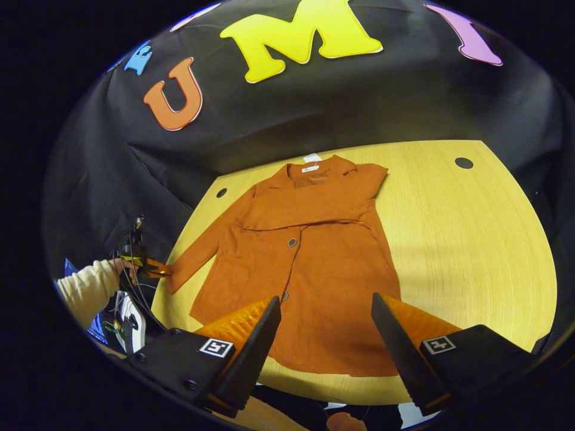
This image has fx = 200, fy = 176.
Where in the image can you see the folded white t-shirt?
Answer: I can't see the folded white t-shirt here.
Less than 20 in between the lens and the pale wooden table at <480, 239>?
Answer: yes
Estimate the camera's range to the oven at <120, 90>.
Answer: This image doesn't seem to have an oven in it.
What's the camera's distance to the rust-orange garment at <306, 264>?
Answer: The depth is 14.4 in.
